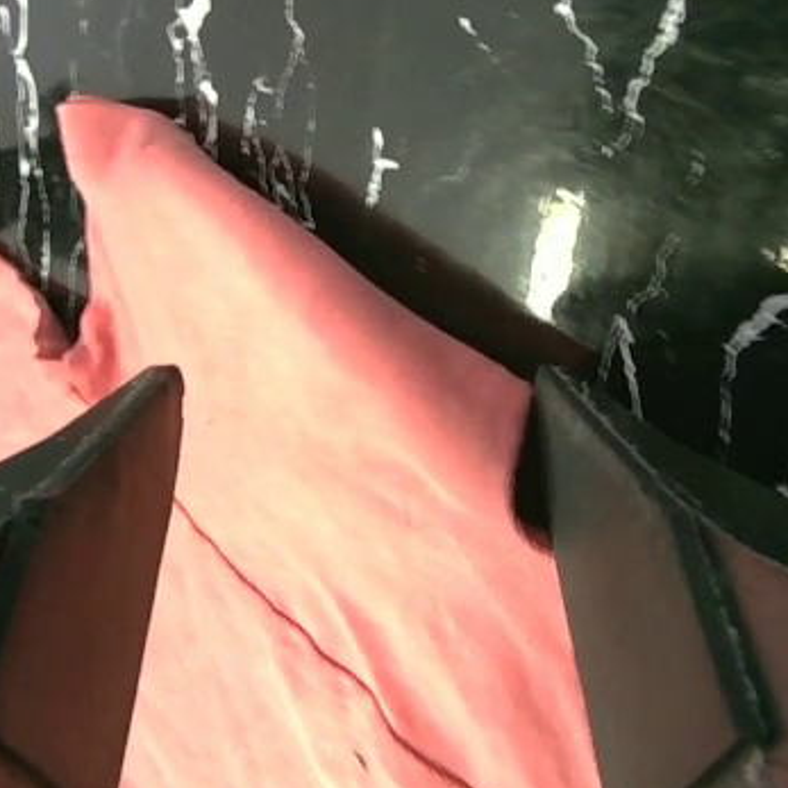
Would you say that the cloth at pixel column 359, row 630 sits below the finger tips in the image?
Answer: Yes.
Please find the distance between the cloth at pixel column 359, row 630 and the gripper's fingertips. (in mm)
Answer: 77 millimetres.
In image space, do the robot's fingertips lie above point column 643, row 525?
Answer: Yes.
